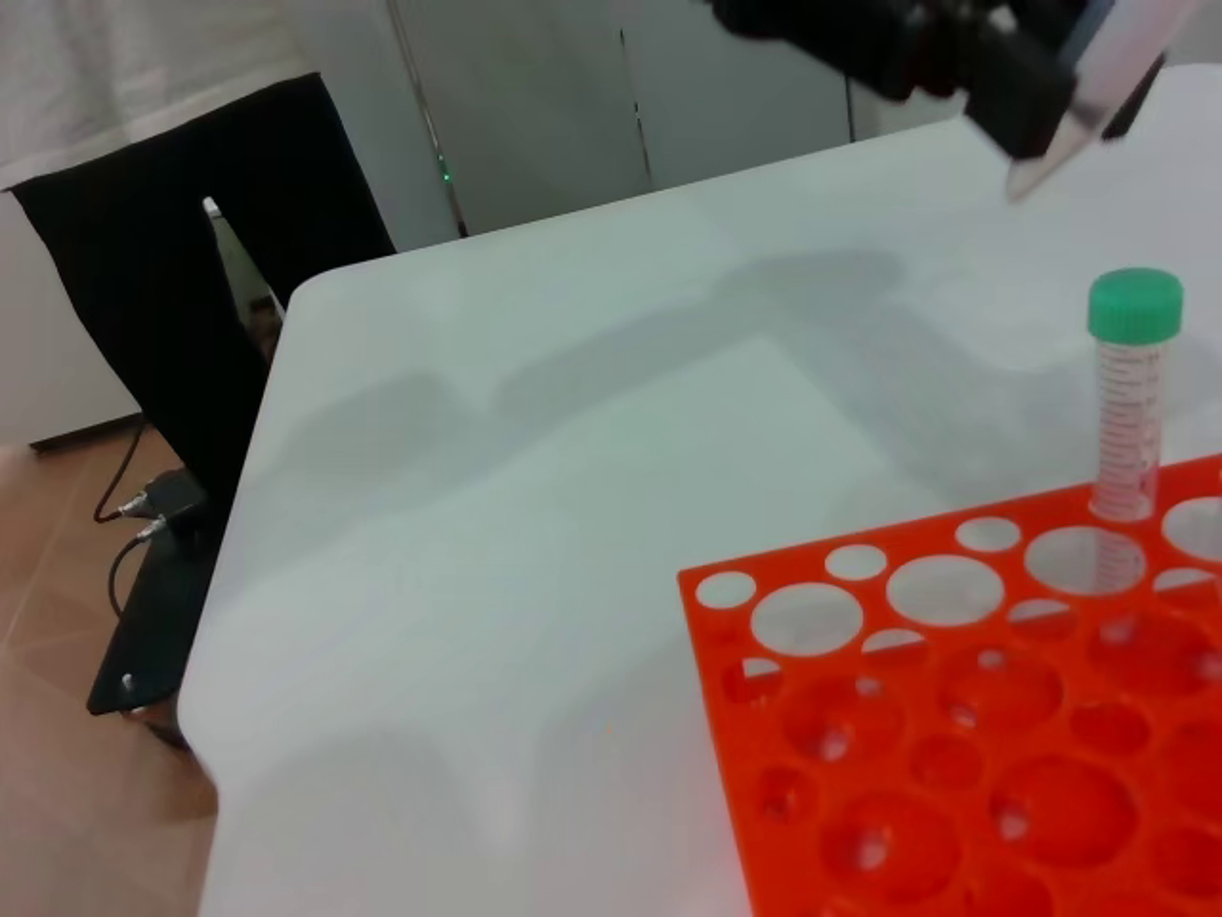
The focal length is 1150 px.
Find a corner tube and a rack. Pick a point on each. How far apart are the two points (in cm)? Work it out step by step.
Corner tube: pixel (1129, 392), depth ≈ 28.5 cm
Rack: pixel (955, 746), depth ≈ 26.3 cm
Gap in the image plane ≈ 9.4 cm
Depth gap = 28.5 - 26.3 = 2.2 cm
Distance = sqrt(gap in the image plane^2 + depth gap^2) = sqrt(9.4^2 + 2.2^2) = 9.7 cm
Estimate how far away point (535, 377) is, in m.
0.572
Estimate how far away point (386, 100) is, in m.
1.758
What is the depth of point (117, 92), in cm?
119.8
